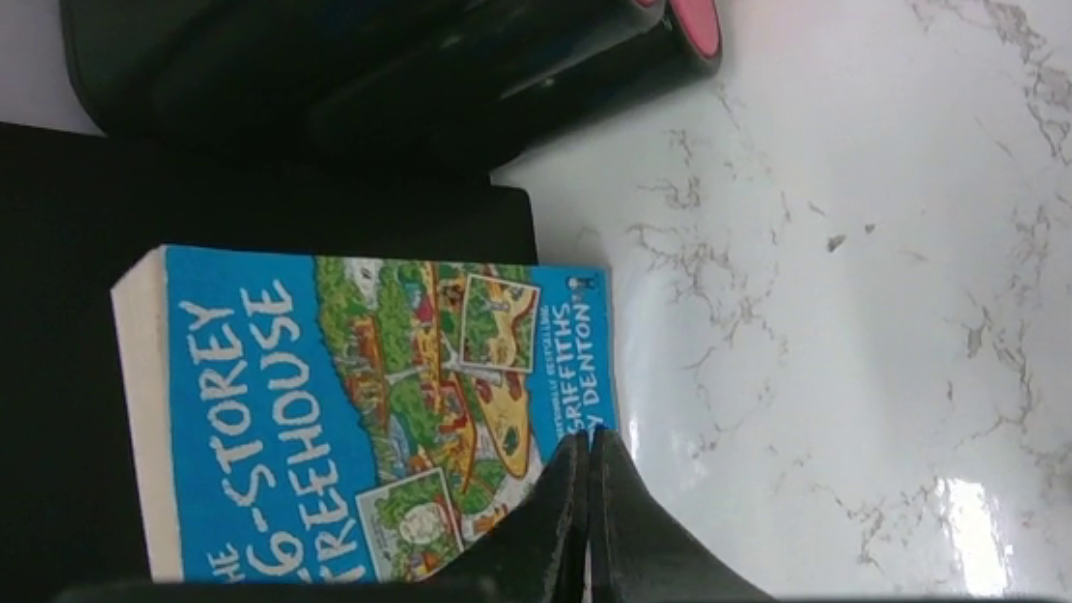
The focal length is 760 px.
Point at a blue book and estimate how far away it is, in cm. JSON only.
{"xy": [340, 418], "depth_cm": 26.7}
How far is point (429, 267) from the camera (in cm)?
29.9
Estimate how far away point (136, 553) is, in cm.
23.4
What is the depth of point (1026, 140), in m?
0.281
